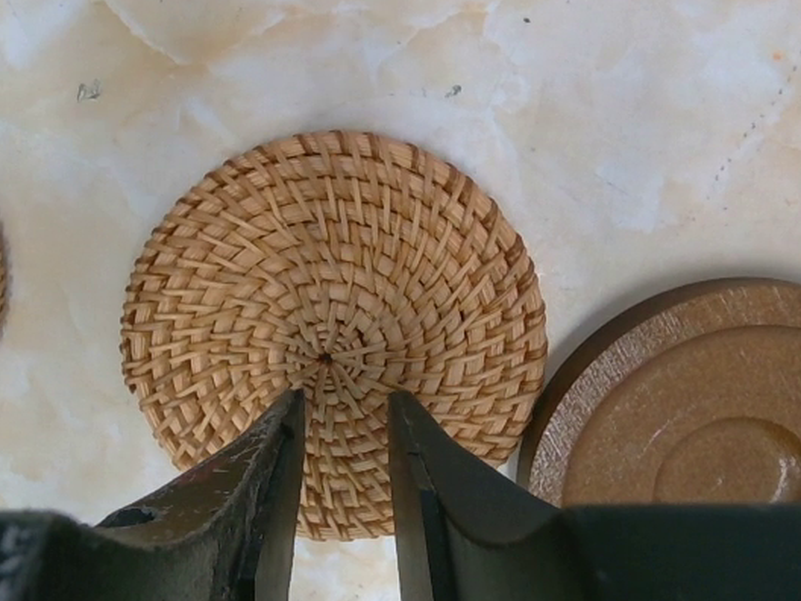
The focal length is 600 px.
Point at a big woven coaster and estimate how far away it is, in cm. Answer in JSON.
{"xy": [336, 264], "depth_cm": 14.3}
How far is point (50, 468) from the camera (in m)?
0.165
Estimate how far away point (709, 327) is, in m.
0.140
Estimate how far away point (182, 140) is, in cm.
14.2
